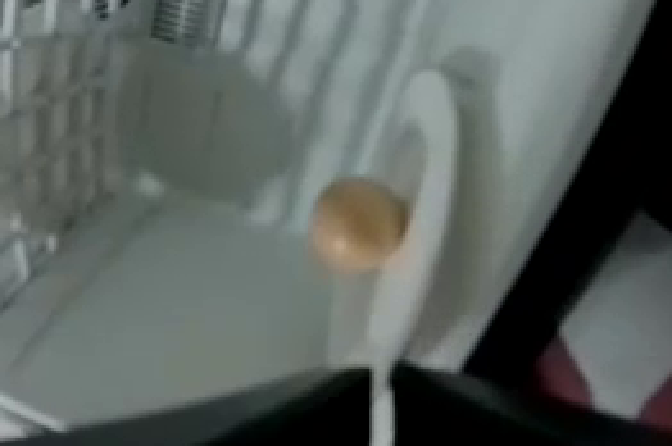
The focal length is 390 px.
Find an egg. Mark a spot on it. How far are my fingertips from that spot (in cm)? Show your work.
Where the fingertips would meet: pixel (355, 365), depth ≈ 10.7 cm
Egg: pixel (357, 221), depth ≈ 14.7 cm
Ahead = object depth - fingertip depth = 14.7 - 10.7 = 4.0 cm
Right of the fingertips ≈ -0.1 cm
Down from the fingertips ≈ -3.9 cm
Straight-line distance = √(ahead² + right² + down²) = √(4.0² + (-0.1)² + (-3.9)²) = 5.6 cm
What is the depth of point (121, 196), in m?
0.28
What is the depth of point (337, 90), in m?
0.28
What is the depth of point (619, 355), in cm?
10.5
